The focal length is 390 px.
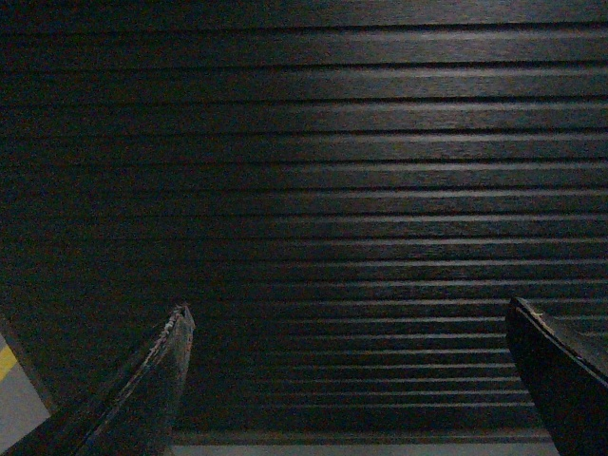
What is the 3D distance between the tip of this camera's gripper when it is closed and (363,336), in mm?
310

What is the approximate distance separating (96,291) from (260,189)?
198 mm

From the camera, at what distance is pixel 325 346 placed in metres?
0.403

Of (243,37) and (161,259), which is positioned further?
(161,259)

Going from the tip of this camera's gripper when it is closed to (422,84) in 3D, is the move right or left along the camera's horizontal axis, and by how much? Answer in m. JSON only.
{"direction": "right", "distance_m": 0.068}

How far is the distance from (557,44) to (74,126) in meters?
0.347

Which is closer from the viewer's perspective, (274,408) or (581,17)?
(581,17)

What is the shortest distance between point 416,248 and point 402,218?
3.4 cm

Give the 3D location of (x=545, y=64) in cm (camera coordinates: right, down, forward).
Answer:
(15.9, -11.7, 25.9)

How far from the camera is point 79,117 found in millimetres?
282

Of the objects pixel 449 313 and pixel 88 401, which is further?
pixel 449 313

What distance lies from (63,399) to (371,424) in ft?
1.188

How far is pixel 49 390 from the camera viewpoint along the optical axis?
43.8cm

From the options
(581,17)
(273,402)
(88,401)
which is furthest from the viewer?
(273,402)

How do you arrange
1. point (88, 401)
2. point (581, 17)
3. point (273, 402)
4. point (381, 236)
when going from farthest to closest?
point (273, 402) > point (381, 236) > point (581, 17) > point (88, 401)

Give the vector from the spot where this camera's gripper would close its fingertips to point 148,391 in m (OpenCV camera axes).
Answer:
(-0.042, 0.010, -0.022)

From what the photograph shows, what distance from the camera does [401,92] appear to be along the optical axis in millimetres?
272

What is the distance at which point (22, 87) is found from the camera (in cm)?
27.1

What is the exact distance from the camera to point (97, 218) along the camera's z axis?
0.326 meters

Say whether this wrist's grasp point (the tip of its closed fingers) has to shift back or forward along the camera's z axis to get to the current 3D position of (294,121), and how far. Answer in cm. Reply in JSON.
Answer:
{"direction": "forward", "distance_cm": 18.0}

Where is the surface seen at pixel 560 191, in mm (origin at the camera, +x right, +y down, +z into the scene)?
(199, -35, 305)

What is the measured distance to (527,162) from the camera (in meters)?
0.291

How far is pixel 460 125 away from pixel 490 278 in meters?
0.144

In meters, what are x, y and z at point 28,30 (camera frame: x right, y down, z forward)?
(-0.190, -0.136, 0.253)

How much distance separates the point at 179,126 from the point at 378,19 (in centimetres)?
15.9

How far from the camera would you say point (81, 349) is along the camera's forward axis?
0.404m

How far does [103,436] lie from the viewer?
0.211 feet
